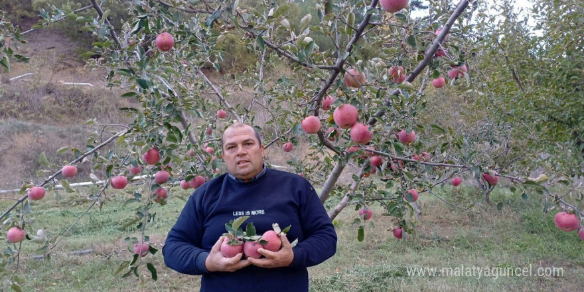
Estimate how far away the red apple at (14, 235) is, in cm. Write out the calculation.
Edge pixels: (6, 235), (25, 234)
Actual size ≈ 8.7 cm
Apparent size = √((25 − 6)² + (235 − 234)²) = 19 px
Focal length ≈ 420 px
Depth = focal length × actual size / apparent size = 420 × 8.7 / 19 = 192.3 cm
